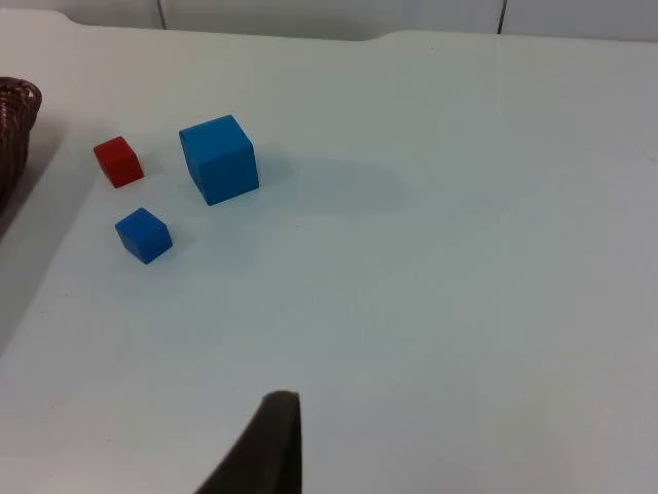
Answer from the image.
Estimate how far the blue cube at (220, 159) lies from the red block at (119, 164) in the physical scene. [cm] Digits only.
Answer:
10.1
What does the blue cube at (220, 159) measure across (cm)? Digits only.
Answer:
5.7
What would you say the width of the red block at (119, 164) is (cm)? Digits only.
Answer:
3.1
